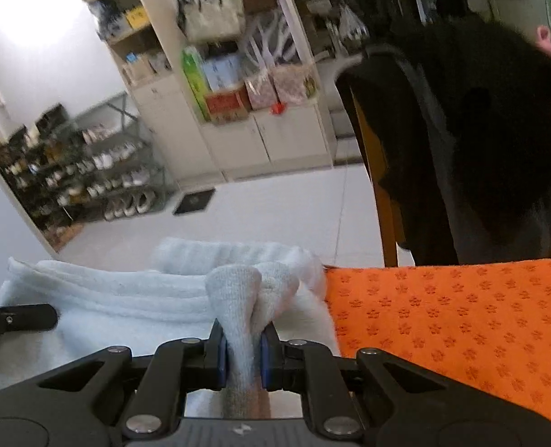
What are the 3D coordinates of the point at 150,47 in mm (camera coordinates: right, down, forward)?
(-849, -1265, 2038)

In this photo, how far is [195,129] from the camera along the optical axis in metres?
2.280

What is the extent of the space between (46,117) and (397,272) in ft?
9.836

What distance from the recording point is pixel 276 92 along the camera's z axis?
2.016 m

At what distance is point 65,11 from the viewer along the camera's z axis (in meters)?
1.803

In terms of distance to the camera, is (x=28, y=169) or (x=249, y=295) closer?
(x=249, y=295)

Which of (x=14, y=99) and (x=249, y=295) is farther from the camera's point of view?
(x=14, y=99)

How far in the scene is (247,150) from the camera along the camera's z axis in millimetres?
2283

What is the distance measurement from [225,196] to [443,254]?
6.236ft

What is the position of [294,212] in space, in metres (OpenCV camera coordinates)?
(0.108, -0.063, 1.871)

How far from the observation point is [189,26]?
1978 millimetres

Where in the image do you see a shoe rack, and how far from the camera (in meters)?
(90,177), 2.522 meters

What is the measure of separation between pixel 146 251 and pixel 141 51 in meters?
1.430

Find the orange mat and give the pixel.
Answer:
(474,335)

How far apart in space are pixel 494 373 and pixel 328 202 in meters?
1.658

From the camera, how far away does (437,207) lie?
19.13 inches

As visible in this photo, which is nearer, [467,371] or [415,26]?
[467,371]

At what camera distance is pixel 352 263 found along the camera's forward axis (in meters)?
1.428

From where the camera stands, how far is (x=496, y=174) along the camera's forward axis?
357mm
